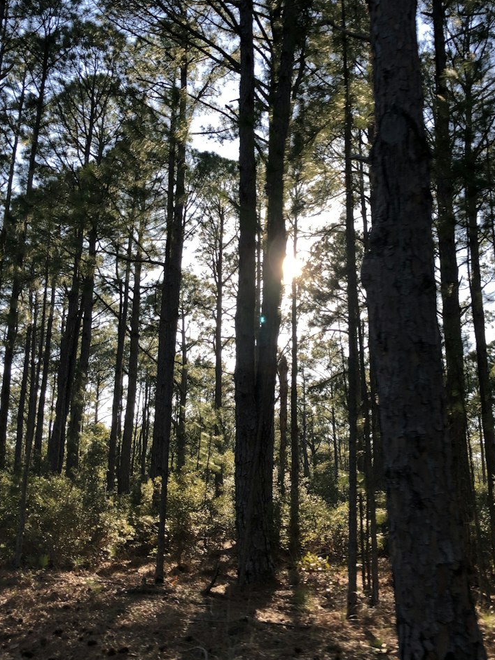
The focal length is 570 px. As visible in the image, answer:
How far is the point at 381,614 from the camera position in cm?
577

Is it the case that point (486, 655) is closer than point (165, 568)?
Yes

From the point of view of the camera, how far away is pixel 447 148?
632 centimetres

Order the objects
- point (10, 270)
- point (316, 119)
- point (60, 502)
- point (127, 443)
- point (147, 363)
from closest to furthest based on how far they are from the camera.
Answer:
point (316, 119) → point (60, 502) → point (10, 270) → point (127, 443) → point (147, 363)

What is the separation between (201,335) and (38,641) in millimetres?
16897

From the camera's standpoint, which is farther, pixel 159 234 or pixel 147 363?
pixel 147 363

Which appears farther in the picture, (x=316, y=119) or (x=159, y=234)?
(x=159, y=234)

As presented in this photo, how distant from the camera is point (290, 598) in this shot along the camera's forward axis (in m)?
6.61

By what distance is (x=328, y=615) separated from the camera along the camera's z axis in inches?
228

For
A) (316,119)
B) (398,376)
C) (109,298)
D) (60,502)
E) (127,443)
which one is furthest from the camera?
(109,298)

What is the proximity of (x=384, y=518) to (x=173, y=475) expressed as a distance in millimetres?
4025

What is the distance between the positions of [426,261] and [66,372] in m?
13.2

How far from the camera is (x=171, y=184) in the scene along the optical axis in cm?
1074

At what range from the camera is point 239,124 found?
7.58 meters

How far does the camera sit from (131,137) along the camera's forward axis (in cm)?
942

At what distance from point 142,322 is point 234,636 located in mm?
14912

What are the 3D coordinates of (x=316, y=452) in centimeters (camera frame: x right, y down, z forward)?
(556, 981, 4649)

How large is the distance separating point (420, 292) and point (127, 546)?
8641 millimetres

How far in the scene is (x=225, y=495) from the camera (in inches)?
485

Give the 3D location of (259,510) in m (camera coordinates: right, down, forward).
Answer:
(0.16, 2.21, 7.19)

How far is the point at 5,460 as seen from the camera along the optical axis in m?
24.7

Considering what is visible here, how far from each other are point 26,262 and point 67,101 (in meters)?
4.47

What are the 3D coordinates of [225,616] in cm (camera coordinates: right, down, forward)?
(-21, 276, 571)
